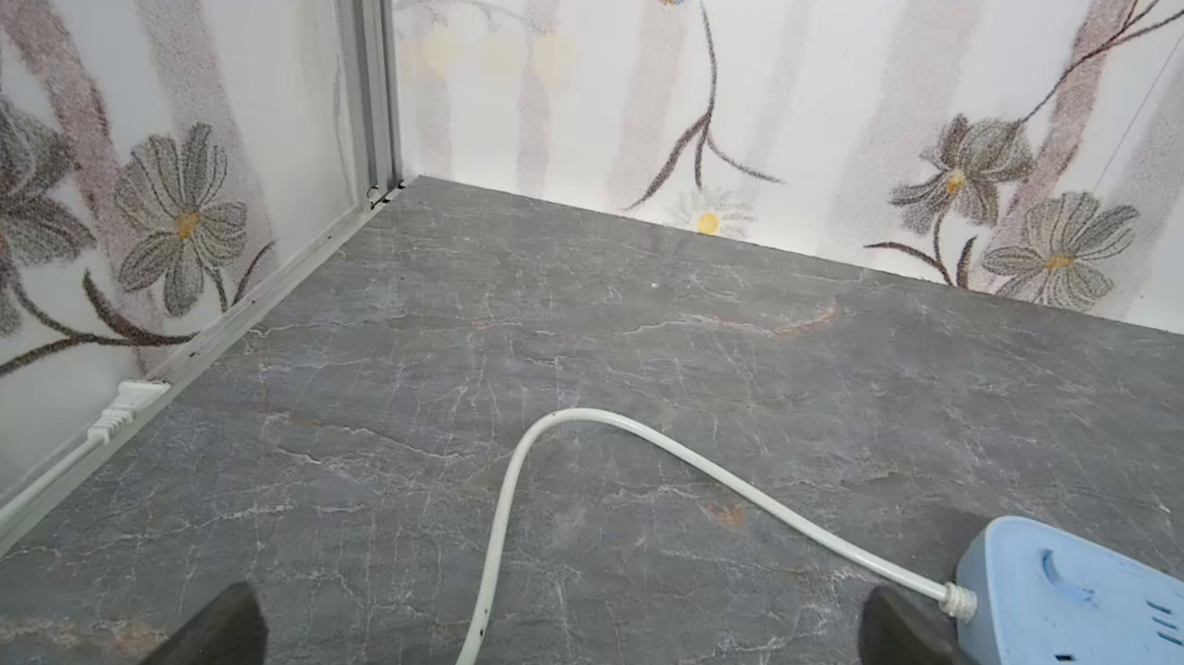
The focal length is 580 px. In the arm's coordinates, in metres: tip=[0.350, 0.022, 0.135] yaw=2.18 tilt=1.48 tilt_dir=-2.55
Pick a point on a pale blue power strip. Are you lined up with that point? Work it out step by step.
Pale blue power strip: at (1121, 655)
Where the gripper would land, going straight down: below the picture
Error right in the picture ≈ 0.204 m
Error up in the picture ≈ 0.051 m
Picture right, in the arm's axes = (cos(yaw), sin(yaw)) = (cos(2.18), sin(2.18)) = (-0.572, 0.820)
Picture up, in the arm's axes = (-sin(yaw), cos(yaw)) = (-0.820, -0.572)
Move = error right × picture right + error up × picture up = 0.204 × (-0.572, 0.820) + 0.051 × (-0.820, -0.572) = (-0.159, 0.138) m
New position = tip + move = (0.350, 0.022) + (-0.159, 0.138) = (0.191, 0.160) m
Length of the move = √((-0.159)² + 0.138²) = 0.211 m
Lined up (within 0.02 m)? 0.211 ≥ 0.02, so no
